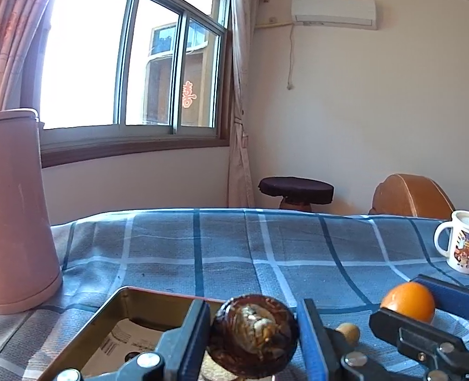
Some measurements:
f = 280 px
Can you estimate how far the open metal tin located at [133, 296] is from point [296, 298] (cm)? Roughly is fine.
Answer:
18 cm
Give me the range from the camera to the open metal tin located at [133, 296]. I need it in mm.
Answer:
240 mm
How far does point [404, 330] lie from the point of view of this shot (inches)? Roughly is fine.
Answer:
4 in
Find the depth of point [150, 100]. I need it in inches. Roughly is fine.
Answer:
65 in
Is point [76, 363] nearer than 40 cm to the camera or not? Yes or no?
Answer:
Yes
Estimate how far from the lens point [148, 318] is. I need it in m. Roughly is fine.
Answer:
0.25 m
